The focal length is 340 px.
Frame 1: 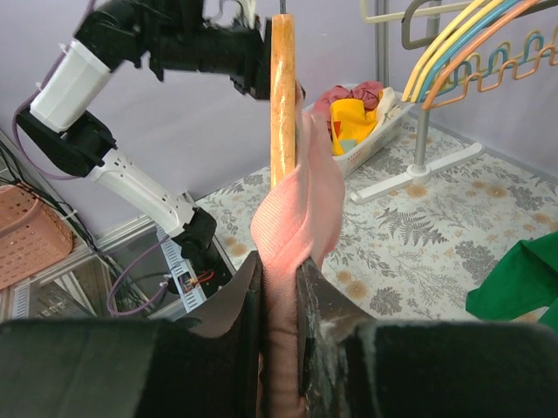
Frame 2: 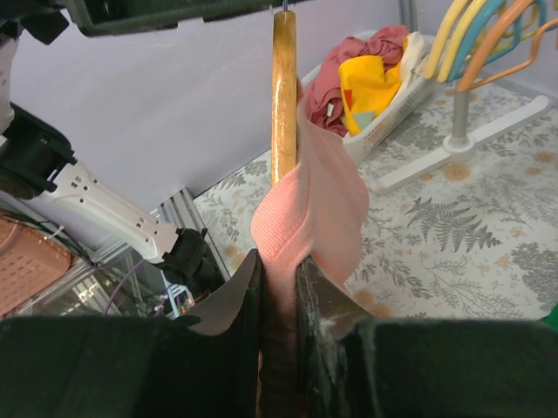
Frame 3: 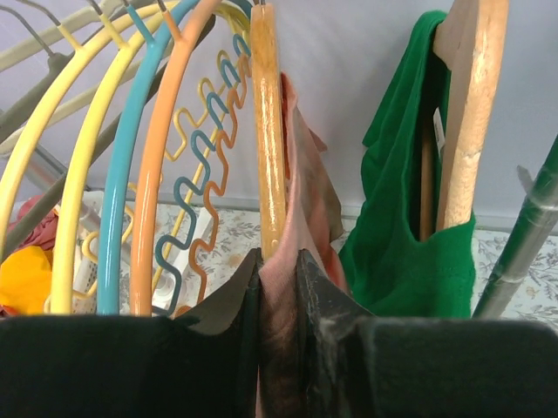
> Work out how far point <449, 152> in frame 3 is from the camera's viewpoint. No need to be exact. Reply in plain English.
Point <449, 152> in frame 3 sits about 15 centimeters away.
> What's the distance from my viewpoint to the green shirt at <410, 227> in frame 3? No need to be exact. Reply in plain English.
The green shirt at <410, 227> in frame 3 sits about 26 centimeters away.
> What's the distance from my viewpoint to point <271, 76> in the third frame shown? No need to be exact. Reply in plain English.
About 14 centimeters from the camera.
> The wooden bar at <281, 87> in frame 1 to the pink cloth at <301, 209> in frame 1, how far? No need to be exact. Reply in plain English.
They're about 5 centimeters apart.
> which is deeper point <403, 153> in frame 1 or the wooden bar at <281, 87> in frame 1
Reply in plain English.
Farther: point <403, 153> in frame 1
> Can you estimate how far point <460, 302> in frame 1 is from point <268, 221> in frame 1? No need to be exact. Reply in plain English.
Around 60 centimeters.
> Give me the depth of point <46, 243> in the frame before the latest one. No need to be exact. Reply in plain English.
79 centimeters or so.
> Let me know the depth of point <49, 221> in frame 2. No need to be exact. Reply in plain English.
That's 77 centimeters.
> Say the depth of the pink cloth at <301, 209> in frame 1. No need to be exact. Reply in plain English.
Its depth is about 13 centimeters.
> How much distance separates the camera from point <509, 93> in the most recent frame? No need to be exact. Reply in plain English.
Somewhere near 41 centimeters.
